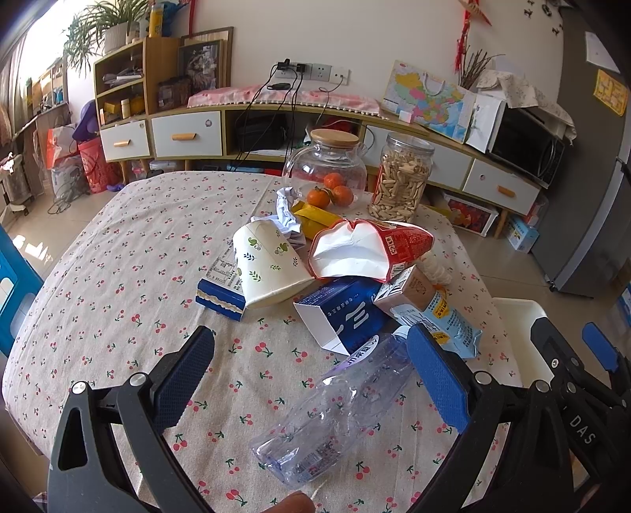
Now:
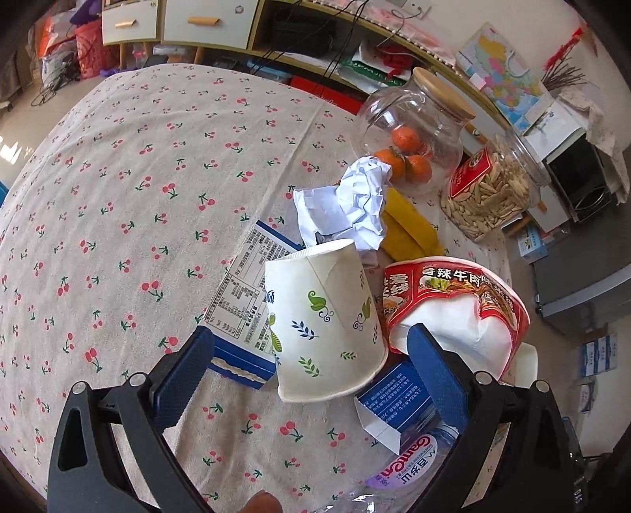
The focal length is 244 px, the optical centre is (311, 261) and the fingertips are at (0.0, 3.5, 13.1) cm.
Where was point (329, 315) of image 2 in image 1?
[259, 246]
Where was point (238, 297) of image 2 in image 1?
[223, 266]
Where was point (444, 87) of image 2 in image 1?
[326, 133]
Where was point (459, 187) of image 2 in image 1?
[375, 194]
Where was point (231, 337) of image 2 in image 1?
[219, 283]
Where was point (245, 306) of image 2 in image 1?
[228, 270]
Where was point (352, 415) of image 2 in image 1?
[310, 338]
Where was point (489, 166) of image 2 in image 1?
[382, 167]
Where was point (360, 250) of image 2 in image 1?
[287, 233]
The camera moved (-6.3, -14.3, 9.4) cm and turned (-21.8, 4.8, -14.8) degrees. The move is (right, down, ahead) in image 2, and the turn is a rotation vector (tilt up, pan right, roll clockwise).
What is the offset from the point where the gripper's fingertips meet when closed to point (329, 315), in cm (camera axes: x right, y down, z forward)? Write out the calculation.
Match in image 1: (259, 246)
Lens distortion: small
Without the rotation = (259, 246) rotated by (21.8, -4.8, 14.8) degrees = (249, 127)
Parallax in y = 127 − 315 = -188 px
Pixels from centre = 127 − 261 = -134 px
Depth = (focal length × move down − pixels from centre × move ahead) / parallax = (244 × (-14.3) − (-134) × 9.4) / (-188) = (-3489.2 − (-1259.6)) / (-188) = -2229.6 / (-188) = 11.9 cm
Right of the camera = (x − centre x) × depth / focal length = (329 − 311) × 11.9 / 244 = 0.9 cm
Down from the camera = (y − centre y) × depth / focal length = (315 − 261) × 11.9 / 244 = 2.6 cm
From the fingertips = (right, down, depth) − fingertips = (0.9, 2.6, 11.9) − (0.0, 3.5, 13.1) = (0.9, -0.9, -1.2) cm
Between the fingers? maybe
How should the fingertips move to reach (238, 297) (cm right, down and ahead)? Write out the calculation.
Match in image 1: (223, 266)
Lens distortion: small
Without the rotation = (223, 266) rotated by (21.8, -4.8, 14.8) degrees = (205, 139)
Parallax in y = 139 − 297 = -158 px
Pixels from centre = 139 − 261 = -122 px
Depth = (focal length × move down − pixels from centre × move ahead) / parallax = (244 × (-14.3) − (-122) × 9.4) / (-158) = (-3489.2 − (-1146.8)) / (-158) = -2342.4 / (-158) = 14.8 cm
Right of the camera ≈ -4.6 cm
Down from the camera ≈ 2.3 cm
From the fingertips = (right, down, depth) − fingertips = (-4.6, 2.3, 14.8) − (0.0, 3.5, 13.1) = (-4.6, -1.2, 1.7) cm
Between the fingers? no
